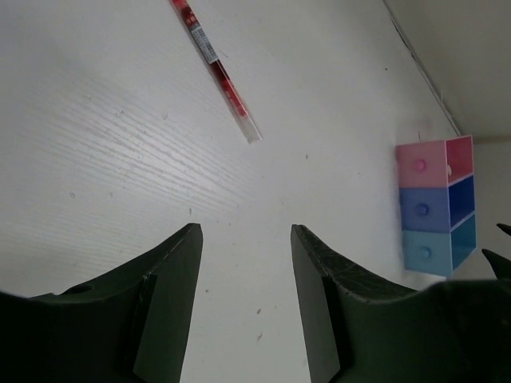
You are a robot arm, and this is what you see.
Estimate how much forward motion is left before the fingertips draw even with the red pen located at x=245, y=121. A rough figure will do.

I'd say 17 centimetres.

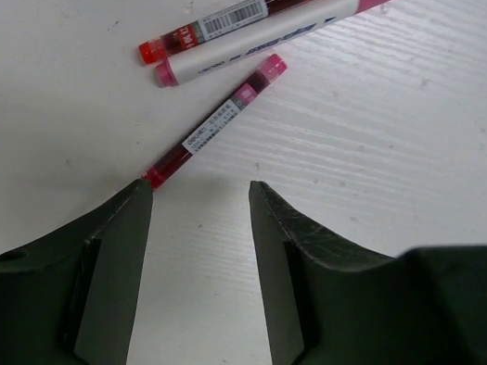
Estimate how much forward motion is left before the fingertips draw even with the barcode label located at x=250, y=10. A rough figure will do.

I'd say 6 centimetres.

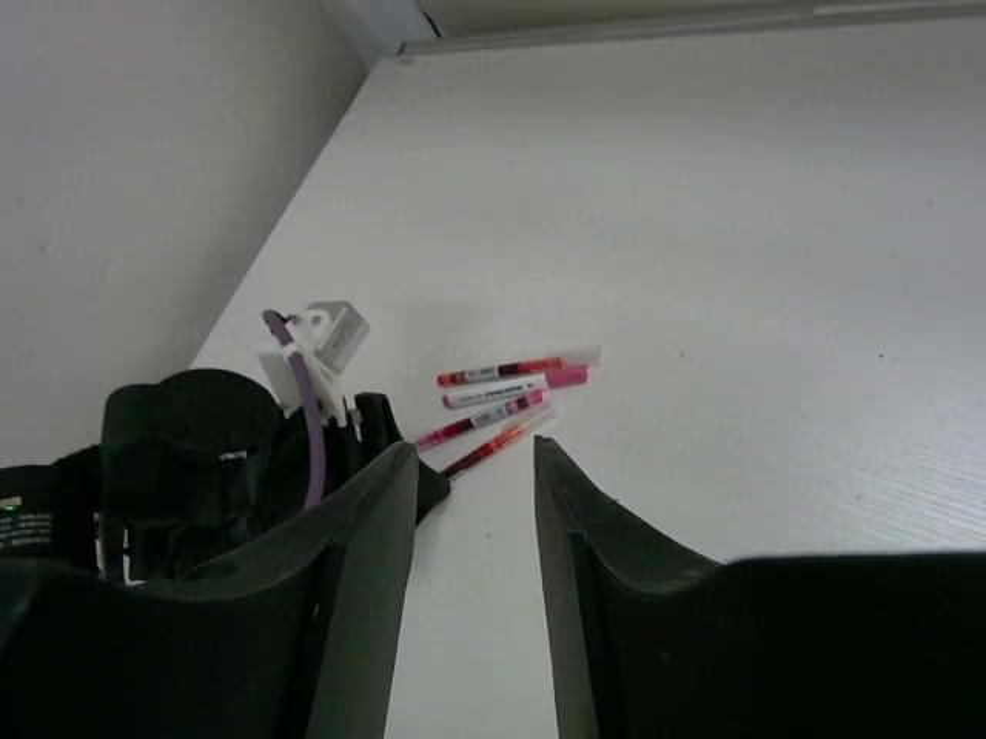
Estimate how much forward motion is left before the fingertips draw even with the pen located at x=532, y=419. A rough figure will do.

I'd say 19 centimetres.

